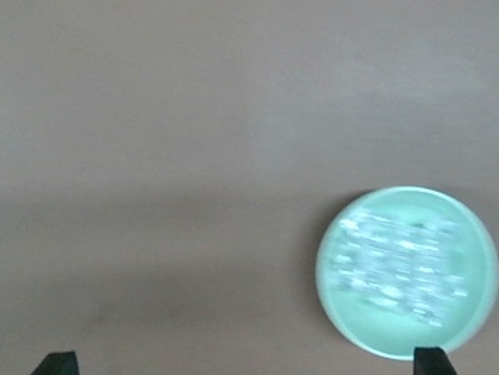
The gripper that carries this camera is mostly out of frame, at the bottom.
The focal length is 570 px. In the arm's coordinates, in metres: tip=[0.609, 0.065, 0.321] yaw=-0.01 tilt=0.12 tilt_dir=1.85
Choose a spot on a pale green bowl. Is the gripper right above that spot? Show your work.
Pale green bowl: pixel (389, 333)
Going straight down, the gripper lands at: (281, 220)
Gap right in the picture ≈ 0.088 m
Gap up in the picture ≈ -0.087 m
Picture right, in the arm's axes = (cos(yaw), sin(yaw)) = (cos(-0.01), sin(-0.01)) = (1.000, -0.010)
Picture up, in the arm's axes = (-sin(yaw), cos(yaw)) = (0.010, 1.000)
Move = gap right × picture right + gap up × picture up = 0.088 × (1.000, -0.010) + (-0.087) × (0.010, 1.000) = (0.087, -0.088) m
New position = tip + move = (0.609, 0.065) + (0.087, -0.088) = (0.696, -0.023) m
Length of the move = √(0.087² + (-0.088)²) = 0.124 m
Lined up (within 0.02 m)? 0.124 ≥ 0.02, so no
